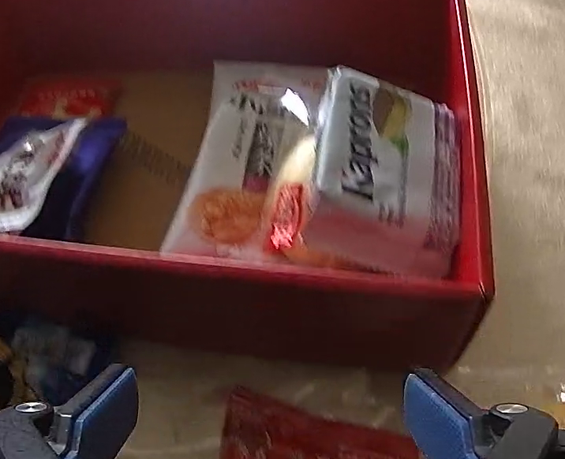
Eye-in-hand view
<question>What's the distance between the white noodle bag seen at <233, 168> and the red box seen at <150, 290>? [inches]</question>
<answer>3.3 in</answer>
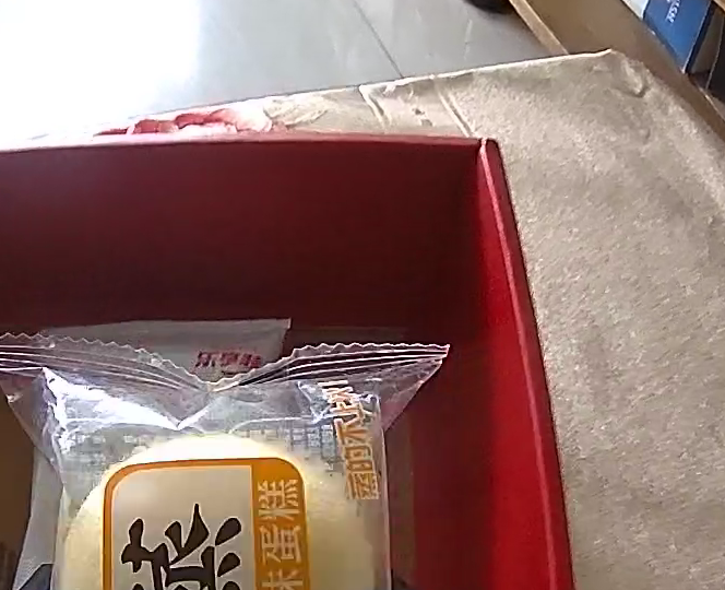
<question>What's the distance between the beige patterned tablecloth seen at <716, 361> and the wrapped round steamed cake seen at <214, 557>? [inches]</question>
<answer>8.0 in</answer>
